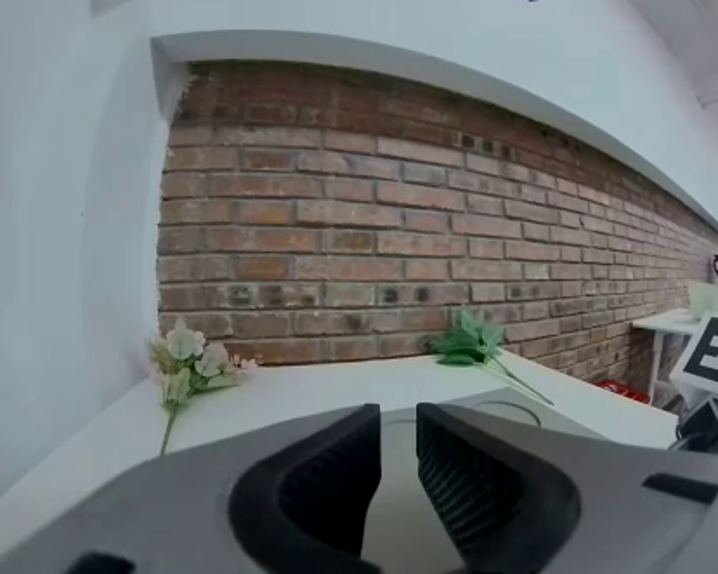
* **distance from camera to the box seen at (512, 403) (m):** 0.261
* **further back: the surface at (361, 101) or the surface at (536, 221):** surface at (536, 221)
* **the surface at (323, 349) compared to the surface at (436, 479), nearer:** surface at (436, 479)
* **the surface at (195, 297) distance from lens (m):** 0.514
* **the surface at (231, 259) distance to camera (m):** 0.526
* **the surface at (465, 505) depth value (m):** 0.067
